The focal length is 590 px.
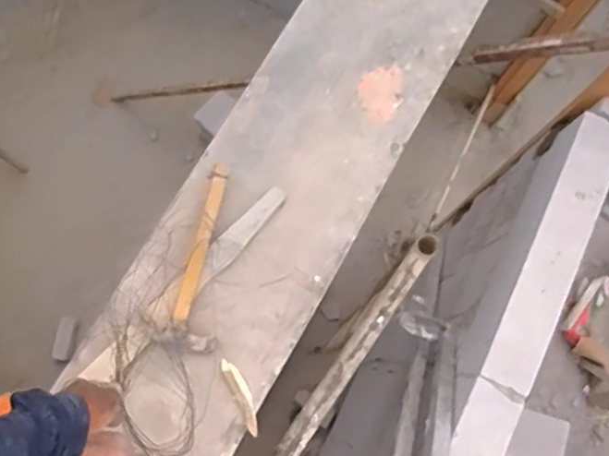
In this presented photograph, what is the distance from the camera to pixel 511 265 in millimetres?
1283

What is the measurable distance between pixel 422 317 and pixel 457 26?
0.72 m

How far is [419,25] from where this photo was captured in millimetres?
1130

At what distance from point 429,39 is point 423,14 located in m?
0.06

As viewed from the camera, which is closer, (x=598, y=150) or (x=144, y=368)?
(x=144, y=368)

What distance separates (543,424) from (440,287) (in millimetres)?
1180

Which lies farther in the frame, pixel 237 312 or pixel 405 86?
pixel 405 86

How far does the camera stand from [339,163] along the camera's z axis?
3.429 feet

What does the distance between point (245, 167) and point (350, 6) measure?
38.7cm

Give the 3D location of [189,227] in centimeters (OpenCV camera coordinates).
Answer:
(-19.0, -0.1, 96.8)

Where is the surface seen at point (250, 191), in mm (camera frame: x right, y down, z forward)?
(-94, -64, 1020)

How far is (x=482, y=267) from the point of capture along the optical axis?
4.958 feet

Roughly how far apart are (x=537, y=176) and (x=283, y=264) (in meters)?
0.75

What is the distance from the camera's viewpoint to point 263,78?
1.08m

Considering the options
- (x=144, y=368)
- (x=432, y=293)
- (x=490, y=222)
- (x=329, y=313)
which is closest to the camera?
(x=144, y=368)

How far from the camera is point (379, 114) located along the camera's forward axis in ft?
3.51

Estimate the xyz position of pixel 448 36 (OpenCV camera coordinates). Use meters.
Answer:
(0.275, -0.367, 1.121)

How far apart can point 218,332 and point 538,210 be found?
2.463ft

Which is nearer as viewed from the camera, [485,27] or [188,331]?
[188,331]

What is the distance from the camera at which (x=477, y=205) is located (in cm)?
201.0

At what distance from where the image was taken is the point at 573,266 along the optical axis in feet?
3.91

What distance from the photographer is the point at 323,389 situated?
1046mm

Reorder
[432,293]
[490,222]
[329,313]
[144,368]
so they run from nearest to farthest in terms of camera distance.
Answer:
[144,368], [490,222], [432,293], [329,313]
